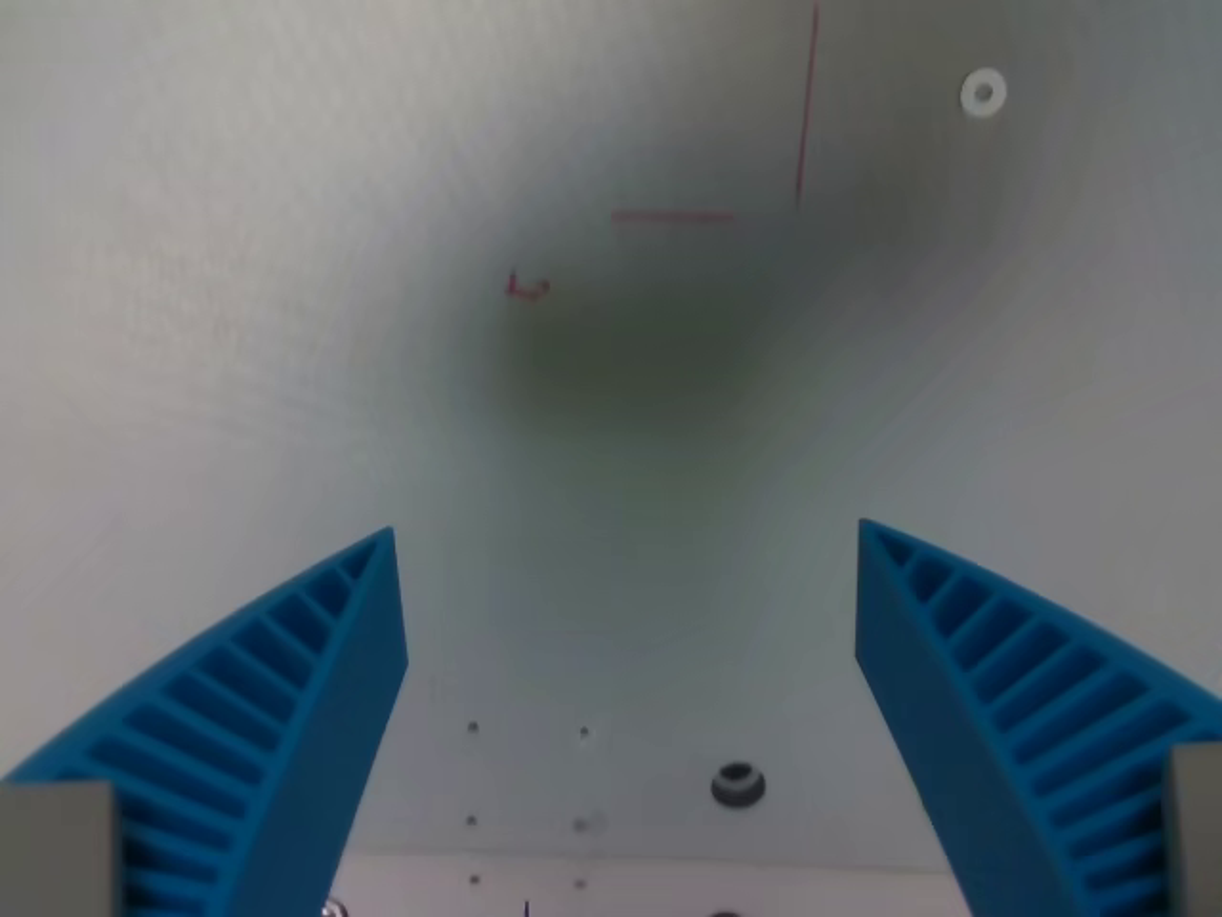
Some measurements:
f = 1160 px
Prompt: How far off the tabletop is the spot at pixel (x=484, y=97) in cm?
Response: 0.0

